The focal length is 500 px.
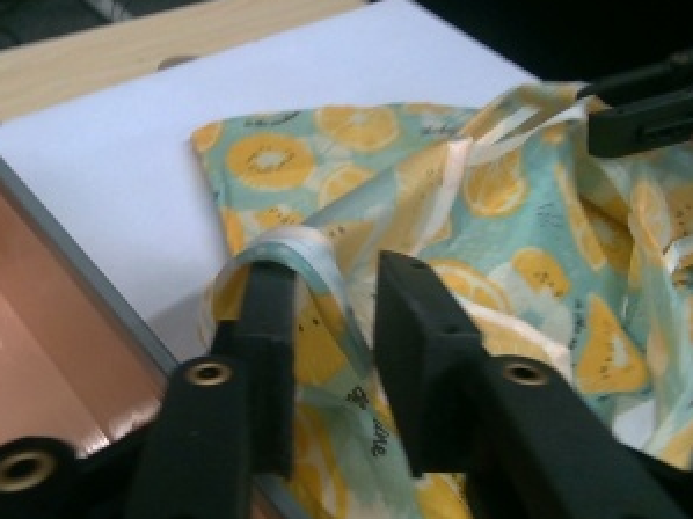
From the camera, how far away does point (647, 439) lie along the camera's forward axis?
25.0 centimetres

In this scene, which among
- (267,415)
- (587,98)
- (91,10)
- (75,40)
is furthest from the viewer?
(91,10)

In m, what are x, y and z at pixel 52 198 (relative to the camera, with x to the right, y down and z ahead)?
(-0.153, -0.032, 0.246)

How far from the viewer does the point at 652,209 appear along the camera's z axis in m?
0.281

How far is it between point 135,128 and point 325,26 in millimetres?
218

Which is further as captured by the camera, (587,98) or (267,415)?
(587,98)

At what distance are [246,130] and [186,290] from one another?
0.111 m

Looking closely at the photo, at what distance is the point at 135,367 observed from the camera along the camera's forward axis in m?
0.130

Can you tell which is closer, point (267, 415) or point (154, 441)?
point (154, 441)

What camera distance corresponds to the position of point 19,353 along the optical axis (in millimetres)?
190

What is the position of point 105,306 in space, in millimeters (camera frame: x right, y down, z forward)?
(-64, 13, 126)

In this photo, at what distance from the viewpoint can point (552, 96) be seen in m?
0.258

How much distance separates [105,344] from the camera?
138 mm

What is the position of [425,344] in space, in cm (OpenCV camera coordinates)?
(1.1, 1.3, 7.7)

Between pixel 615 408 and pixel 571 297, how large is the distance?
0.177 ft

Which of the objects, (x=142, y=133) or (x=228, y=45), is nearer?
(x=142, y=133)

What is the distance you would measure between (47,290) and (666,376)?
27.3 centimetres

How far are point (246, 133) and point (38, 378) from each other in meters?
0.176

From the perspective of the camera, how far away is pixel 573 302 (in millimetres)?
257

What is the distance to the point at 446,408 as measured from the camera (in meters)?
0.078

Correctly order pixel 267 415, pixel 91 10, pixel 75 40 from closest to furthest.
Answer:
pixel 267 415 < pixel 75 40 < pixel 91 10

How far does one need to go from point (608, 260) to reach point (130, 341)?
0.240 m

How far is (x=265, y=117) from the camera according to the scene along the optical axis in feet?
1.017
